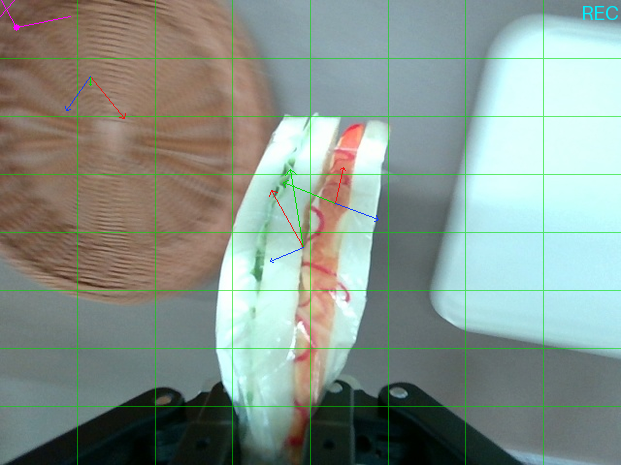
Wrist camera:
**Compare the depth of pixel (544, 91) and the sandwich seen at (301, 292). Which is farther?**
pixel (544, 91)

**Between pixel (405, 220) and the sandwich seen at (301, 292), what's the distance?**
25.1 centimeters

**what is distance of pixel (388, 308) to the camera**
37.3 centimeters

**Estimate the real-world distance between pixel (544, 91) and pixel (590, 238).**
13.6 centimeters

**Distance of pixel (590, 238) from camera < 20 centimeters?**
no

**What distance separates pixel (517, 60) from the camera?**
29.3 centimeters

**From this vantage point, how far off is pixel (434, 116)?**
31.5 centimeters

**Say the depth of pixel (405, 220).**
34.5 centimeters

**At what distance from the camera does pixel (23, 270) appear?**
33.2 centimeters

